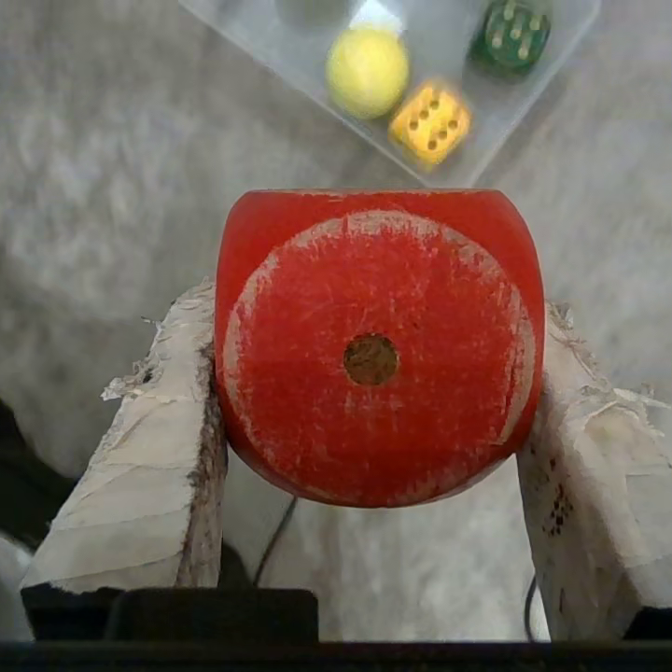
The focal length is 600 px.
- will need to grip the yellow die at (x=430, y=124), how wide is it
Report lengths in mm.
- 52 millimeters
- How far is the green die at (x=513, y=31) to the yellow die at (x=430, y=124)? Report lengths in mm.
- 91 millimeters
